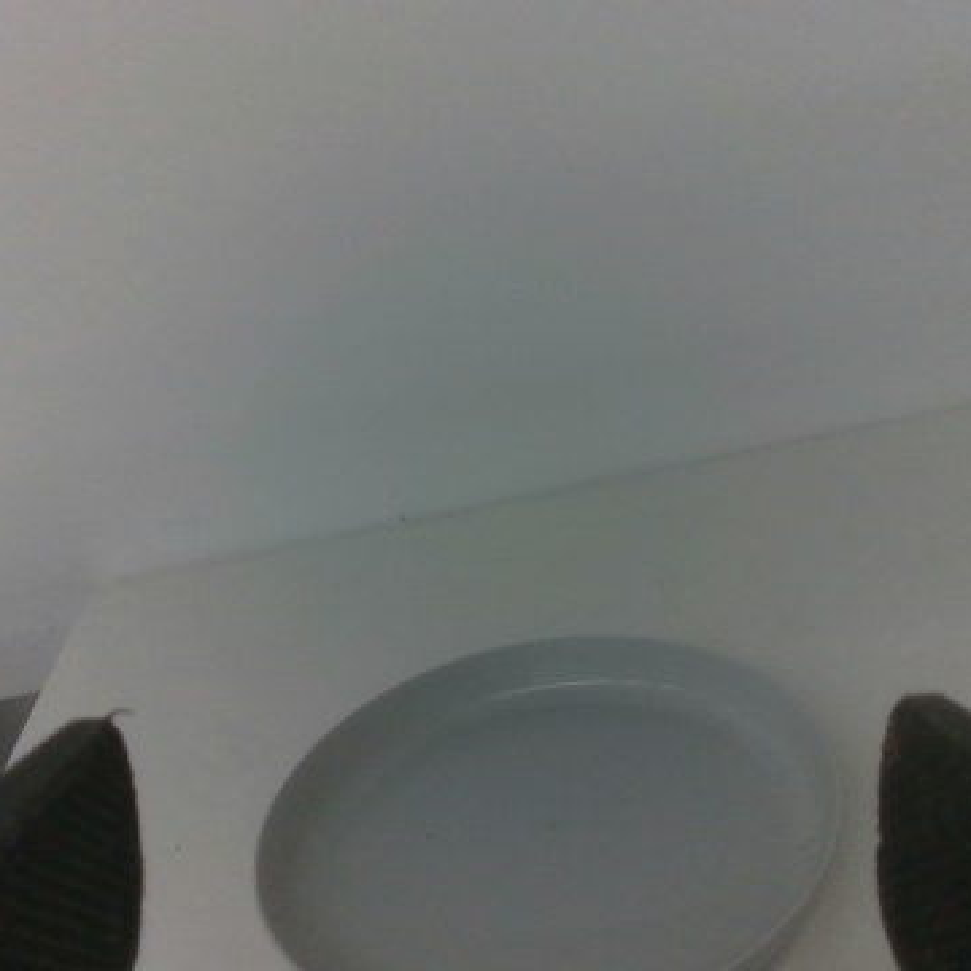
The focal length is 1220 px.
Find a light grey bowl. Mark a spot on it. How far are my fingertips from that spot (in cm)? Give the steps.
Where the fingertips would meet: pixel (509, 804), depth ≈ 11.9 cm
Light grey bowl: pixel (562, 813), depth ≈ 41.3 cm
Forward = object depth - fingertip depth = 41.3 - 11.9 = 29.4 cm
Right of the fingertips ≈ 2.8 cm
Down from the fingertips ≈ 7.9 cm
Straight-line distance = √(forward² + right² + down²) = √(29.4² + 2.8² + 7.9²) = 30.6 cm
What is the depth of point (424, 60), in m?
0.564
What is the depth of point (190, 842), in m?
0.443
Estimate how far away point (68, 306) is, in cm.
59.8
